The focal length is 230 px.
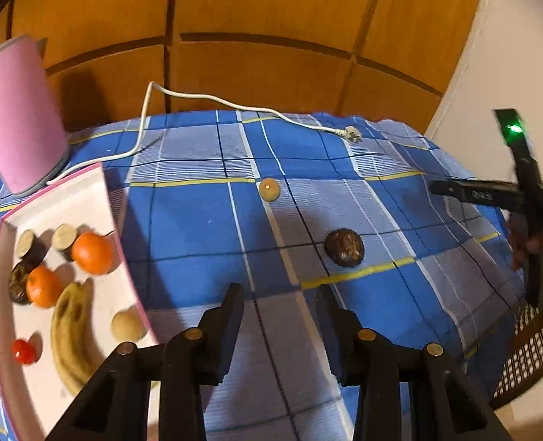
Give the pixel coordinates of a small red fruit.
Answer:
(24, 351)

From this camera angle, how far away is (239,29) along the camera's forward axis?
12.69 inches

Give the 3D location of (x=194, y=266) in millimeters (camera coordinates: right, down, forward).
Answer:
(-72, 42, 208)

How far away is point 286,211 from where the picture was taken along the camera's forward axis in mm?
279

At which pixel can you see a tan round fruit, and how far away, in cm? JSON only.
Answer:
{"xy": [128, 325], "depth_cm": 13.6}

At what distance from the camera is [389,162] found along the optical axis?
0.374 m

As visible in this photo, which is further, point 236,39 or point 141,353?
point 236,39

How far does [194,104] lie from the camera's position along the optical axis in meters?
0.416

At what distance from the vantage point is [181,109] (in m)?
0.417

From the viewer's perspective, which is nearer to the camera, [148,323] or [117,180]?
[148,323]

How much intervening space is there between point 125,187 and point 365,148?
0.389 m

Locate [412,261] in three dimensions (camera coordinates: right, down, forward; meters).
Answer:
(0.180, 0.052, 0.257)

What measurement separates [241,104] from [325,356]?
0.468 meters

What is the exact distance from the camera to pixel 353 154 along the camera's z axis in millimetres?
376

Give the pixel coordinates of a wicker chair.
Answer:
[527,350]

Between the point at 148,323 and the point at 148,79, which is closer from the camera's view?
the point at 148,323

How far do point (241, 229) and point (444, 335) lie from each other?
0.856 feet

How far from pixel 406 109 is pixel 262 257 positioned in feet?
2.100

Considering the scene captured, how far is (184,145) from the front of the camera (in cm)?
33.2

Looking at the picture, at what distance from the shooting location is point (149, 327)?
13.3 cm

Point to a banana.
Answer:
(71, 337)

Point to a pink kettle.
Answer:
(18,114)
